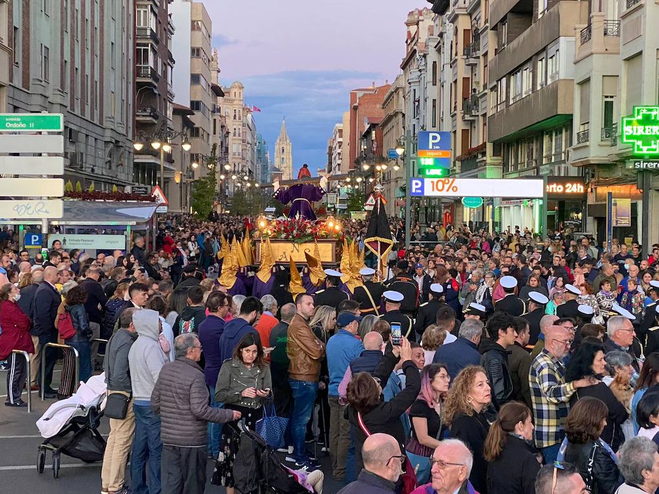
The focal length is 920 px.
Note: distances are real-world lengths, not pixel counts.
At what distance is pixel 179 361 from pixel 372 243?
14119mm

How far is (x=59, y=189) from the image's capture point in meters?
19.7

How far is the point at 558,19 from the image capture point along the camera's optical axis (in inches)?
1406

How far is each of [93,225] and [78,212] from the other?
1.88 ft

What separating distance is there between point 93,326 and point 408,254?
10786 mm

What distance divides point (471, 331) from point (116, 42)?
56.2 meters

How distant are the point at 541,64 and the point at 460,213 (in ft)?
81.7

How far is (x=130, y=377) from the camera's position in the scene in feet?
29.1

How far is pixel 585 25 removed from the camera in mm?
33420

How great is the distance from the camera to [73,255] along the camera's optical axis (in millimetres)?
23972

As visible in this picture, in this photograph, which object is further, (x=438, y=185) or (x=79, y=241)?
(x=438, y=185)

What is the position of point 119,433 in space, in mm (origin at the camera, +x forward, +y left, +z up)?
(8862, 2008, -1786)

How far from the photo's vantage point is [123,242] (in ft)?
79.5

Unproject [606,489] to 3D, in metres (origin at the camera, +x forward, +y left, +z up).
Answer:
(6.06, -1.84, -1.62)

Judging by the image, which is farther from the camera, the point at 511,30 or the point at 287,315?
the point at 511,30

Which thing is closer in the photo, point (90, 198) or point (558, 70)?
point (90, 198)

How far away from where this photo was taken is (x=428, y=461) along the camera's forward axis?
7220 mm

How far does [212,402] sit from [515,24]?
3882 cm

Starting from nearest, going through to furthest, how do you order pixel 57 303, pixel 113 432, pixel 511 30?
pixel 113 432 < pixel 57 303 < pixel 511 30

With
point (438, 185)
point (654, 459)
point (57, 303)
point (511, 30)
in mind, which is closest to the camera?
point (654, 459)

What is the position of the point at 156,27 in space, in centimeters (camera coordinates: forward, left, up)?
(7502, 1401, 1779)

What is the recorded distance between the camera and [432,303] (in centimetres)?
1337

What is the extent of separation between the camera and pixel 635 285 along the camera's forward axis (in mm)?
14746
